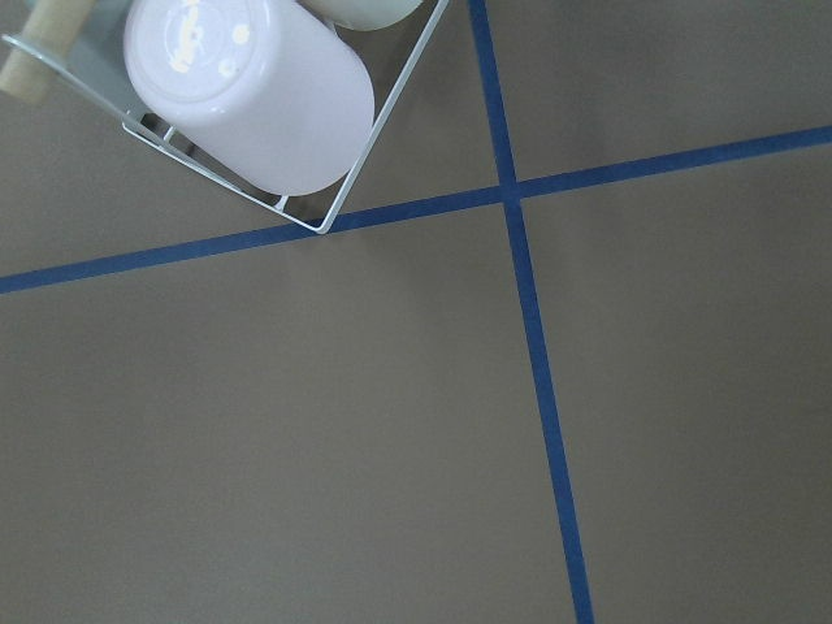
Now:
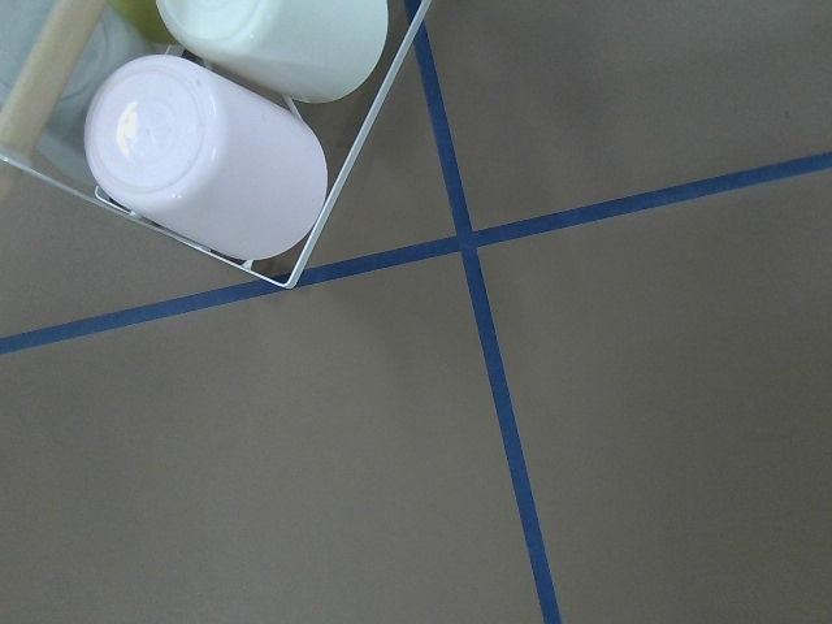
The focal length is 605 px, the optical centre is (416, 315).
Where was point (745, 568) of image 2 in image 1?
[782, 544]
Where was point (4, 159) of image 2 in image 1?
[39, 56]
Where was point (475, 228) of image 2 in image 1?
[519, 178]
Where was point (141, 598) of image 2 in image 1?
[158, 545]
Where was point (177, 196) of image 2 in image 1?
[223, 109]
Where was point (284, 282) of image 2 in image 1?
[316, 226]
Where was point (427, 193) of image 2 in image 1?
[470, 139]
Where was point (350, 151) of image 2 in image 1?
[393, 88]
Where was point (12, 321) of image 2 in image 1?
[33, 256]
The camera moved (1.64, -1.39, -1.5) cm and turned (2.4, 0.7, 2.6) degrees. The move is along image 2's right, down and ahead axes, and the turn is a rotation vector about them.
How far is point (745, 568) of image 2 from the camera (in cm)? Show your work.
Match in image 1: (782, 544)
Lens distortion: small
Without the rotation = (782, 544) rotated by (-2.4, -0.7, -2.6) degrees = (788, 555)
Disparity in x = 788 - 745 = 43 px
Pixels from centre = 788 - 416 = 372 px
Depth = (focal length * move right - pixels from centre * move ahead) / disparity = (605 * 1.64 - 372 * (-1.5)) / 43 = (992.2 - (-558)) / 43 = 1550.2 / 43 = 36.1 cm
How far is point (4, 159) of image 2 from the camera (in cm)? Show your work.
Match in image 1: (39, 56)
Lens distortion: small
Without the rotation = (39, 56) rotated by (-2.4, -0.7, -2.6) degrees = (24, 101)
Disparity in y = 101 - 159 = -58 px
Pixels from centre = 101 - 315 = -214 px
Depth = (focal length * move down - pixels from centre * move ahead) / disparity = (605 * (-1.39) - (-214) * (-1.5)) / (-58) = (-840.95 - 321) / (-58) = -1161.95 / (-58) = 20.0 cm
